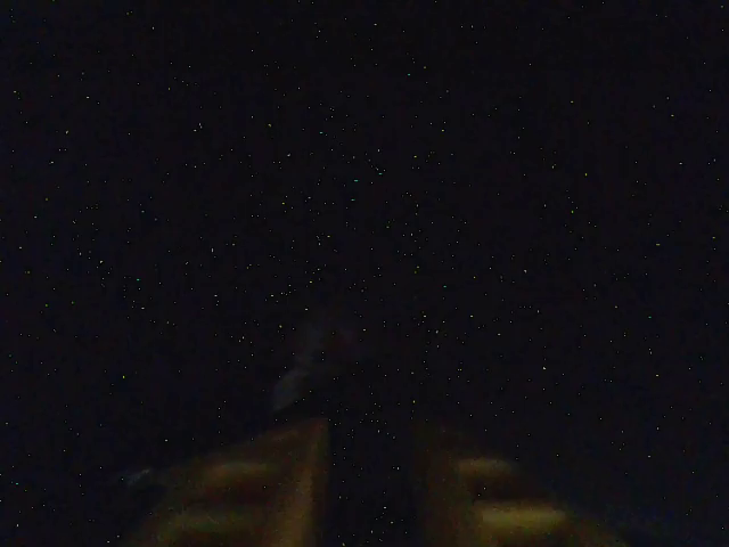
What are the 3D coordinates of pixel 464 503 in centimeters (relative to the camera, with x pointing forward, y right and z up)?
(6.0, 1.3, -3.2)

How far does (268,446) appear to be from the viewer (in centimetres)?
7.7

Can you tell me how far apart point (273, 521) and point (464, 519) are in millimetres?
24

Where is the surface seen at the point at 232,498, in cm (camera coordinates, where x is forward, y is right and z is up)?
(6.8, -2.1, -3.5)

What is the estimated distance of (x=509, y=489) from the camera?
0.070 m

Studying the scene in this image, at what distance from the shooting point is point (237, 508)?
6.1cm

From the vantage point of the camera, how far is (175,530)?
5.7 cm

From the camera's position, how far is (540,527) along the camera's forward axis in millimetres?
58

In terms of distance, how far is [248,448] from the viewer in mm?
76

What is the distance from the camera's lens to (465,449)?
0.075 m

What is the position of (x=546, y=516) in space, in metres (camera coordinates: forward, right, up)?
(0.058, 0.023, -0.033)

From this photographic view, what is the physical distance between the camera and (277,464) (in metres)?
0.070

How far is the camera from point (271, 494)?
0.211ft
